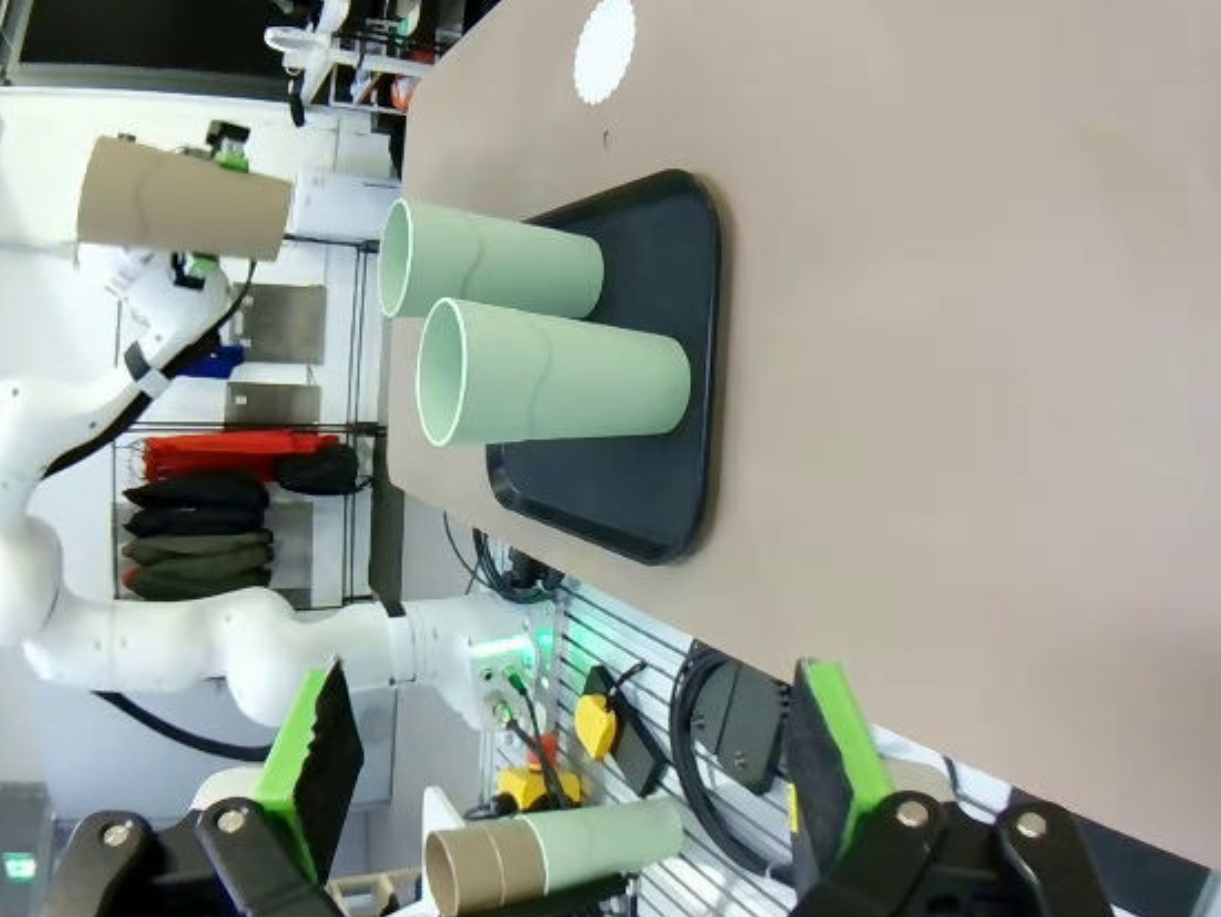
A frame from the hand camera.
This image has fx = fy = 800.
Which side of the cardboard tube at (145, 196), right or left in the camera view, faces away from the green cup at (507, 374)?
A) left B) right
A

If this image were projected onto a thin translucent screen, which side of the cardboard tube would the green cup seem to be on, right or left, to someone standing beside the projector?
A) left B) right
B

